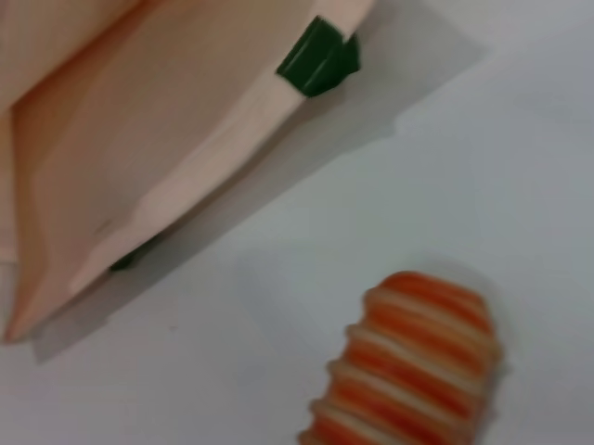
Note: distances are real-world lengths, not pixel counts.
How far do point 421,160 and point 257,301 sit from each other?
12.0 centimetres

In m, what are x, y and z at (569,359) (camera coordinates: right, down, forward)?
(0.115, 0.059, 0.245)

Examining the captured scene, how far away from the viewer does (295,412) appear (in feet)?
0.974

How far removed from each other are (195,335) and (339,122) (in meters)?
0.149

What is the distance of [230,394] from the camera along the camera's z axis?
0.314 m

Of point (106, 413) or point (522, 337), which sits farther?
point (106, 413)

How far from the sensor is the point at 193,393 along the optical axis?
323mm

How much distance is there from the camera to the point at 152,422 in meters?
0.327

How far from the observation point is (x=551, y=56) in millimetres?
285

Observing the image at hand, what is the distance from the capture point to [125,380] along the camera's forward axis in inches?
13.48

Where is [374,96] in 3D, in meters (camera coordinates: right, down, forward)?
(0.040, -0.072, 0.317)

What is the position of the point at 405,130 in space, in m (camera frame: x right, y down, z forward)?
(0.055, -0.051, 0.306)

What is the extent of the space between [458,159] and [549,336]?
3.81 inches

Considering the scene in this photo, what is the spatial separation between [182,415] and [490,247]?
19.3 centimetres

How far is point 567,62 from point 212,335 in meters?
0.238

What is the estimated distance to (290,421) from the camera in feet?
0.970

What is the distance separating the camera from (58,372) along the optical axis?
36.3cm

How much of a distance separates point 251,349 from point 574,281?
0.553 feet

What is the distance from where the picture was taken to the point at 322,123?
32.4cm
